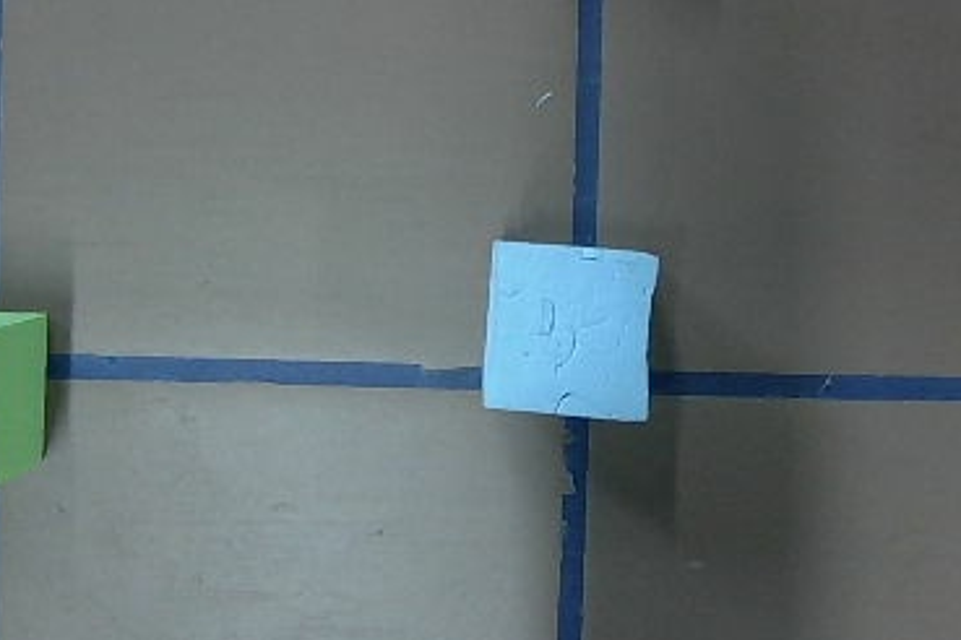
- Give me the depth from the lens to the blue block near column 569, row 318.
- The depth is 16.9 inches.
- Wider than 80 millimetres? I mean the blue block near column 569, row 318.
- no
